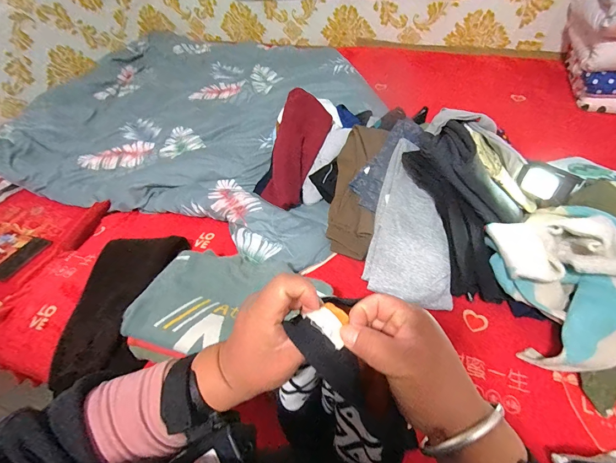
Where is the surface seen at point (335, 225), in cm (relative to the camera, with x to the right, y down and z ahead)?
(8.0, -1.7, 88.5)

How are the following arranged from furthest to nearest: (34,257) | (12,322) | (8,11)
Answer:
(8,11), (34,257), (12,322)

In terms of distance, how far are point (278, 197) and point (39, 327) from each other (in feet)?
2.33

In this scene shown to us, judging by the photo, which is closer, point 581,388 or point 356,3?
point 581,388

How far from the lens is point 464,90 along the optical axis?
4.708 ft

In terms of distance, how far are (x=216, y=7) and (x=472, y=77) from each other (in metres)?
1.56

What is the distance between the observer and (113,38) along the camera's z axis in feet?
6.12

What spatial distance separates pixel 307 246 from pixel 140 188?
633 millimetres

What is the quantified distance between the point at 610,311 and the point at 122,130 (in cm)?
172.7

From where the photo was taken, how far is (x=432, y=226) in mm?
786

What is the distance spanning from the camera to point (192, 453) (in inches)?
10.50

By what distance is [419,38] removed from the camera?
1.67 metres

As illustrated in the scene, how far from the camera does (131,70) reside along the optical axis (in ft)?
5.83

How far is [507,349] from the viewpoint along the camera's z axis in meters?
0.70

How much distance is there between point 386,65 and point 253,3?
894 mm

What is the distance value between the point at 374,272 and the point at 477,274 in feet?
0.79

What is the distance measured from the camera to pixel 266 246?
0.90 metres

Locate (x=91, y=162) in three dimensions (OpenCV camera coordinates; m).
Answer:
(-0.842, -0.272, 1.285)

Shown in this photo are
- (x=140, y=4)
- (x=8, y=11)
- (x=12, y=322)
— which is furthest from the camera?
(x=140, y=4)

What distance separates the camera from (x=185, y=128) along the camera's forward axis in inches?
54.91

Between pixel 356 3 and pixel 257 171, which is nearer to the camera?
pixel 257 171

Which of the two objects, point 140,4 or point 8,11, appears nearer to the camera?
point 8,11

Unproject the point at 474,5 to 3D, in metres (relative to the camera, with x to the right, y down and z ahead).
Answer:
(0.808, -1.095, 1.470)
